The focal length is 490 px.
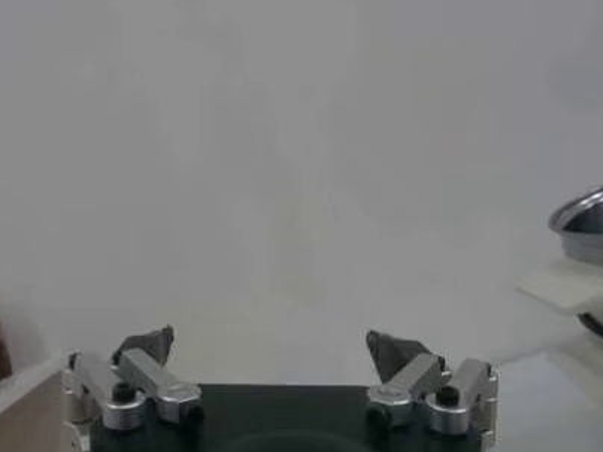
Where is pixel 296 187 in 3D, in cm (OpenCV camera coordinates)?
(-0.9, -5.3, 67.4)

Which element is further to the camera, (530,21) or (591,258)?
(530,21)

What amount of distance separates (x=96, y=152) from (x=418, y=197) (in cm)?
45.3

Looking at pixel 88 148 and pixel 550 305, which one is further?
pixel 88 148

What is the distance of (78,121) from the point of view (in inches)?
26.38

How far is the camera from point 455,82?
658mm

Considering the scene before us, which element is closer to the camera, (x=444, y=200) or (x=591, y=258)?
(x=591, y=258)

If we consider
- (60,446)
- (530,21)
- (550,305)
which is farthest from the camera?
(60,446)

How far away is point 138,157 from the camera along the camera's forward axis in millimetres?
674

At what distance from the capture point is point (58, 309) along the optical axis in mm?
697

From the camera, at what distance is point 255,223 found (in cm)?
68.0

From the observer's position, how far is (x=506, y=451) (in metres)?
0.513

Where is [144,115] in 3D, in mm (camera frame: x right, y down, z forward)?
(-222, -155, 668)

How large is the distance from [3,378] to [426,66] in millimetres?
718

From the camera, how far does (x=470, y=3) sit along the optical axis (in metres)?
0.648

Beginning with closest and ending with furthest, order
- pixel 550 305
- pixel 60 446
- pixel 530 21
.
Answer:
pixel 550 305 < pixel 530 21 < pixel 60 446

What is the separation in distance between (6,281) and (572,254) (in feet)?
2.349

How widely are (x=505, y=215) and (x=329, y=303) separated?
260 mm

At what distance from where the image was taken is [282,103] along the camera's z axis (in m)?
0.663

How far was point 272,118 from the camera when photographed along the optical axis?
26.20 inches

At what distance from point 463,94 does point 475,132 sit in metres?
0.051

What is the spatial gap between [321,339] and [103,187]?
1.237 feet

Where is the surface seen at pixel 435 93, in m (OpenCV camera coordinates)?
(0.173, -0.174, 0.659)
